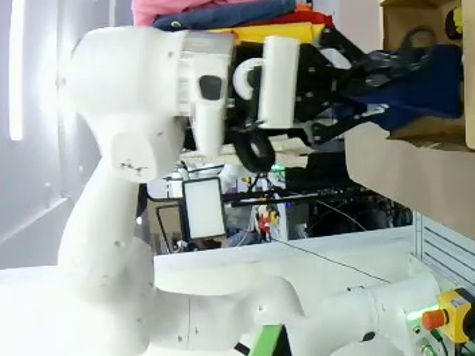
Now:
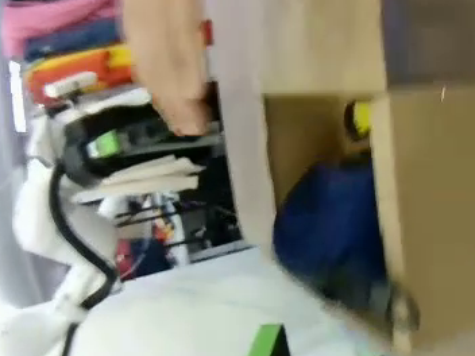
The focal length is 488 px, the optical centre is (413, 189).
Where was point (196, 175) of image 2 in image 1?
[306, 156]
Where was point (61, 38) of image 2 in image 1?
[188, 16]
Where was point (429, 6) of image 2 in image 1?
out of view
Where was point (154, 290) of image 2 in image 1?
[252, 256]
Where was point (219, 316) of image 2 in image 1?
[311, 286]
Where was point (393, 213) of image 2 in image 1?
[472, 31]
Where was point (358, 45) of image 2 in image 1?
out of view
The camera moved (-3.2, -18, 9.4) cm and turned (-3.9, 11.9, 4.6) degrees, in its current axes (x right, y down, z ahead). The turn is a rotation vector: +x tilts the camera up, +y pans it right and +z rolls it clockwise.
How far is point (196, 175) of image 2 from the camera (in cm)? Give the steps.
In image 1: (306, 156)
Lens distortion: too large to triangulate
Estimated depth ~ 188.4 cm
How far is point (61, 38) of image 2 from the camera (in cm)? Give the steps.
In image 1: (188, 16)
Lens distortion: too large to triangulate
Estimated depth ~ 142.7 cm
